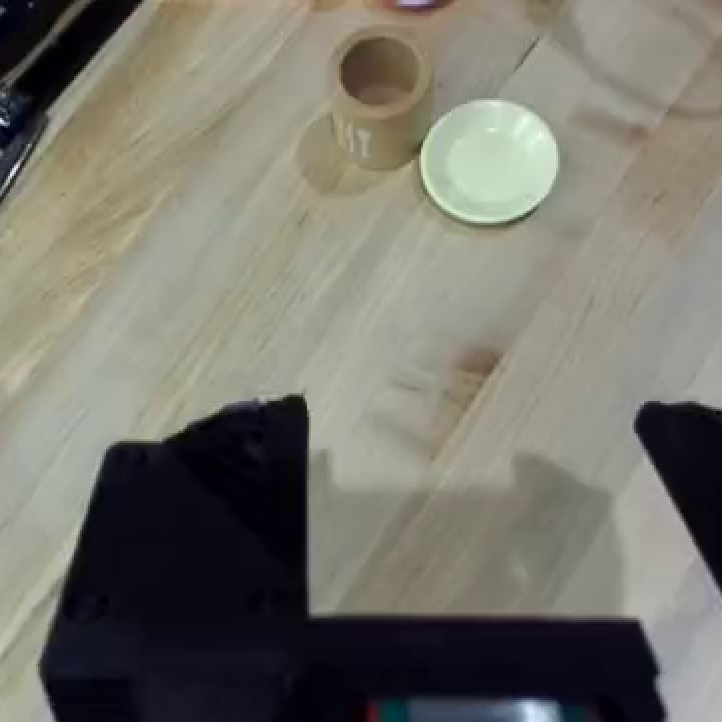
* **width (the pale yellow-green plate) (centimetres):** 8
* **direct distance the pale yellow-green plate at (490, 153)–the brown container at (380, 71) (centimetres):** 8
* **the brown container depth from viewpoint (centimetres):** 43
